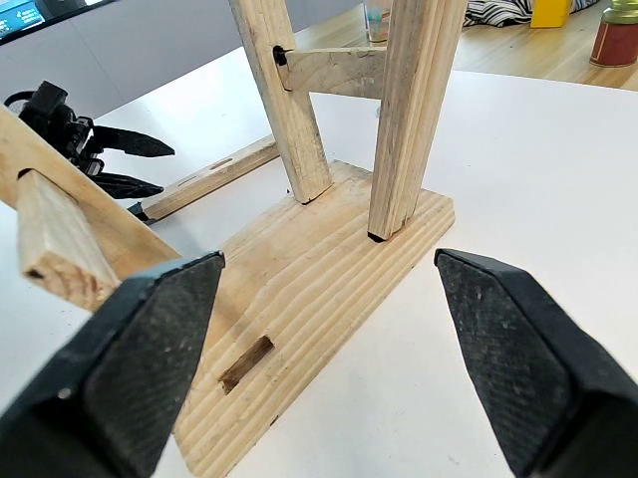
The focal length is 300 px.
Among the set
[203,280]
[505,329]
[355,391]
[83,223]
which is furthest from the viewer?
[355,391]

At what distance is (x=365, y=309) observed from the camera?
20.4cm

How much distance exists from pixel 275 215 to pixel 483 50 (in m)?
0.50

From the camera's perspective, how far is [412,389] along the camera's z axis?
6.62 inches

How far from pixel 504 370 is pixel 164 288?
0.256 ft

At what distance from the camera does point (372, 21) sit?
26.07 inches

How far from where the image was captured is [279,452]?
0.16 meters

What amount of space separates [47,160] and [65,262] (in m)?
0.09

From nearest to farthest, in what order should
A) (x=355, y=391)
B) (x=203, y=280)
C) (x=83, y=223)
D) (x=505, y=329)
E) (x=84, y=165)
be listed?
1. (x=505, y=329)
2. (x=203, y=280)
3. (x=83, y=223)
4. (x=355, y=391)
5. (x=84, y=165)

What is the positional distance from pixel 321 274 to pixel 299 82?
0.13 meters

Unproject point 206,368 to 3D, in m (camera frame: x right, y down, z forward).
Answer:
(-0.072, 0.073, 0.185)

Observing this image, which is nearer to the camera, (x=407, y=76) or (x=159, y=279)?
(x=159, y=279)

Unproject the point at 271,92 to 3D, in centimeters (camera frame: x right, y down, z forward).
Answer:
(-3.8, -11.2, 21.5)

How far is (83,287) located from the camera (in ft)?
0.29

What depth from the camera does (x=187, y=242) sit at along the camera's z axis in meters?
0.33

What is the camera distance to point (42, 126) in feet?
0.88

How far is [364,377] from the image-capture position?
0.589 feet

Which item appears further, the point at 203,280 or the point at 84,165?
the point at 84,165

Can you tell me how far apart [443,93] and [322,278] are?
5.21 inches

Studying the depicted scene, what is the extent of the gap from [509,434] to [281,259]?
0.624 ft

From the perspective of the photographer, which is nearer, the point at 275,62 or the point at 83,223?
the point at 83,223

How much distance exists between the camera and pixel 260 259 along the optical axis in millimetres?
244

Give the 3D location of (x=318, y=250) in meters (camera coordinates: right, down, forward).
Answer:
(-0.005, 0.001, 0.234)
